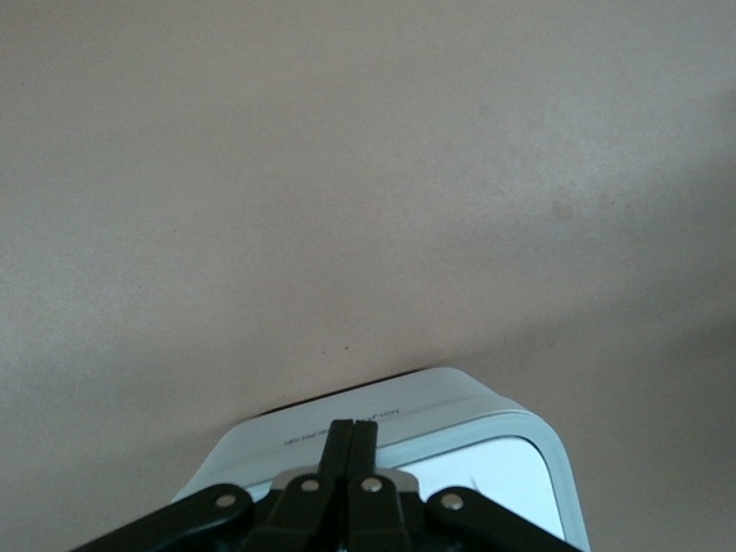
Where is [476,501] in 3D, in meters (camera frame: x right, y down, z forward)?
(0.025, 0.051, 0.108)

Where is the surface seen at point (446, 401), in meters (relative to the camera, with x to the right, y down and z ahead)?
(0.031, 0.050, 0.193)

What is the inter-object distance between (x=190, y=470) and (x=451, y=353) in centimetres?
15.9

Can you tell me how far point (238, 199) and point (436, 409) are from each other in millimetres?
159

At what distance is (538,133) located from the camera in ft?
0.92

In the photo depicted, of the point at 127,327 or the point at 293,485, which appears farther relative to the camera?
the point at 127,327

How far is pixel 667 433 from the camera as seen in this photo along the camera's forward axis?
0.29 metres

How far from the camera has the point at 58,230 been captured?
10.34 inches

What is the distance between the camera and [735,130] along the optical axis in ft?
0.95

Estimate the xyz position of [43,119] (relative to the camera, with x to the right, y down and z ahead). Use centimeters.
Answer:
(-17.1, -8.3, 26.2)

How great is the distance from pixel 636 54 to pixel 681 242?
0.12 metres

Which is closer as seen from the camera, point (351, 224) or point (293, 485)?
point (293, 485)

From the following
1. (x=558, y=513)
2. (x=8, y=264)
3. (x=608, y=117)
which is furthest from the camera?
(x=608, y=117)

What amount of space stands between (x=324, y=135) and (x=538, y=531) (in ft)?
0.74

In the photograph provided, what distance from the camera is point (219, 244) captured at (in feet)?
0.88

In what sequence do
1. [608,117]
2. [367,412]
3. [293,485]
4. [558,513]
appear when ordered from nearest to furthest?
1. [293,485]
2. [558,513]
3. [367,412]
4. [608,117]

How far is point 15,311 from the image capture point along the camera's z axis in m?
0.26

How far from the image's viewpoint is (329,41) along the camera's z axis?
273mm

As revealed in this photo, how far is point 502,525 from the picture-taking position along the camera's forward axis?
0.327 feet

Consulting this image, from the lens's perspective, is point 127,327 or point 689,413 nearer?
point 127,327

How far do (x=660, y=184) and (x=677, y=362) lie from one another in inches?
4.29

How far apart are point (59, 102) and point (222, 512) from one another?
0.820 ft

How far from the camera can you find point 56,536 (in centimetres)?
26.3
